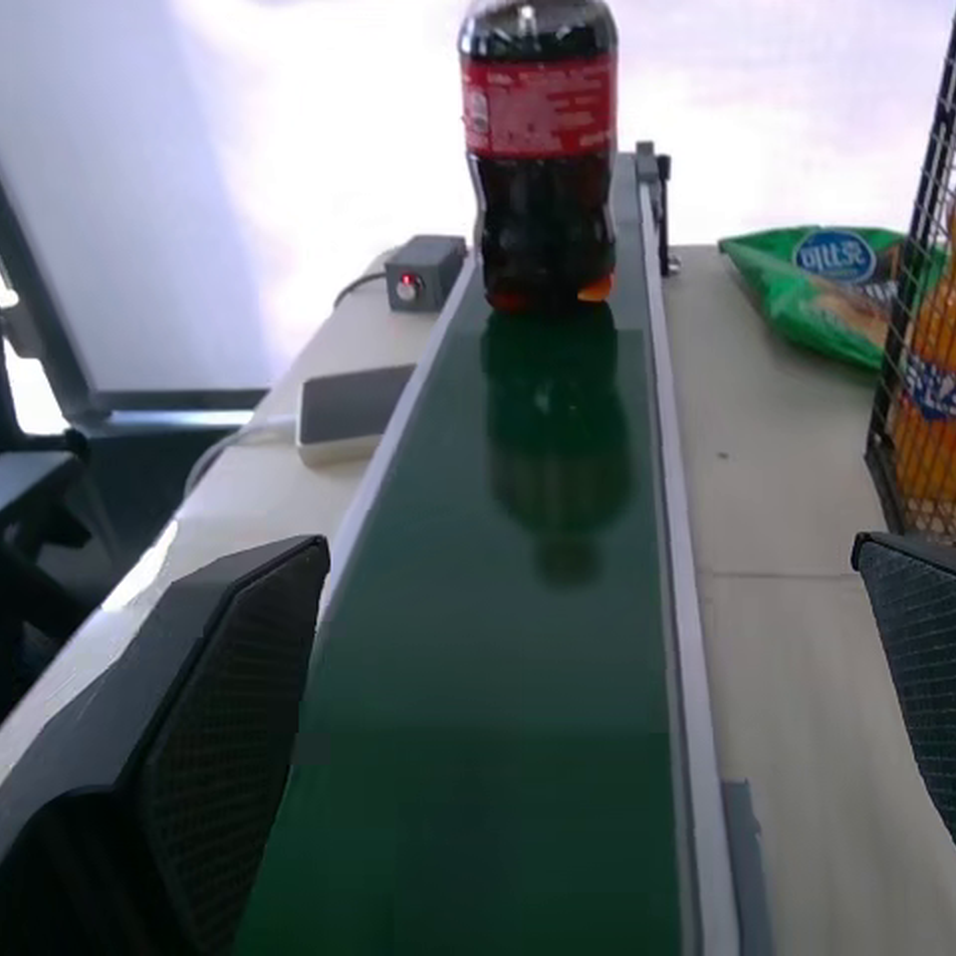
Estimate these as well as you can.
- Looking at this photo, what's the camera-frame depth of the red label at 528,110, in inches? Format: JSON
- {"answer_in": 11.7}
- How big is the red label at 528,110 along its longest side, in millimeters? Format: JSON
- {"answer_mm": 60}
